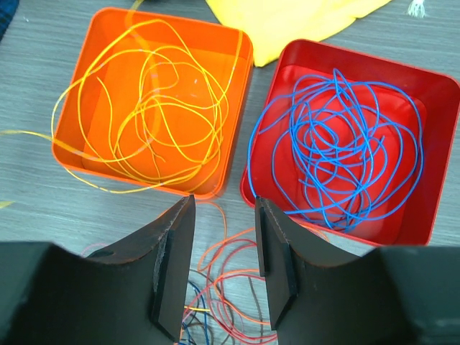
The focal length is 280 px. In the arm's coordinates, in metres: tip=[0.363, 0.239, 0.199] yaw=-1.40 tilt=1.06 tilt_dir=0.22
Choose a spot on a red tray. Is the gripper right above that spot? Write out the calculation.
Red tray: pixel (433, 91)
Spot straight below the gripper: (241, 216)
Error right in the picture ≈ 0.210 m
Error up in the picture ≈ 0.134 m
Picture right, in the arm's axes = (cos(yaw), sin(yaw)) = (cos(-1.40), sin(-1.40)) = (0.170, -0.985)
Picture up, in the arm's axes = (-sin(yaw), cos(yaw)) = (0.985, 0.170)
Move = error right · picture right + error up · picture up = 0.210 · (0.170, -0.985) + 0.134 · (0.985, 0.170) = (0.168, -0.184) m
Target = tip + move = (0.363, 0.239) + (0.168, -0.184) = (0.531, 0.055) m
Distance to move = √(0.168² + (-0.184)²) = 0.249 m
Lined up (within 0.02 m)? 0.249 ≥ 0.02, so no
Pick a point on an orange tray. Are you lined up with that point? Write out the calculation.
Orange tray: pixel (211, 42)
Spot straight below the gripper: (241, 216)
Error right in the picture ≈ -0.034 m
Error up in the picture ≈ 0.202 m
Picture right, in the arm's axes = (cos(yaw), sin(yaw)) = (cos(-1.40), sin(-1.40)) = (0.170, -0.985)
Picture up, in the arm's axes = (-sin(yaw), cos(yaw)) = (0.985, 0.170)
Move = error right · picture right + error up · picture up = -0.034 · (0.170, -0.985) + 0.202 · (0.985, 0.170) = (0.193, 0.068) m
Target = tip + move = (0.363, 0.239) + (0.193, 0.068) = (0.556, 0.307) m
Distance to move = √(0.193² + 0.068²) = 0.205 m
Lined up (within 0.02 m)? 0.205 ≥ 0.02, so no
